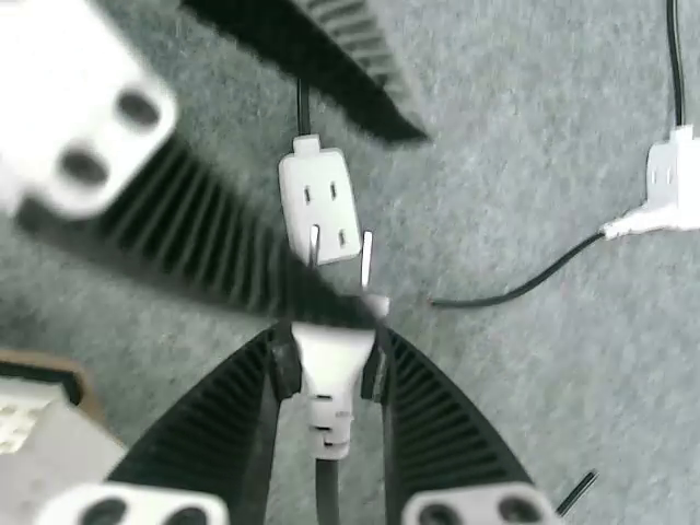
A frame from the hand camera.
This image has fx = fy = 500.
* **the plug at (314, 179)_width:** 36mm
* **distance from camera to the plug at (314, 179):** 245mm
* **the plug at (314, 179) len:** 64mm
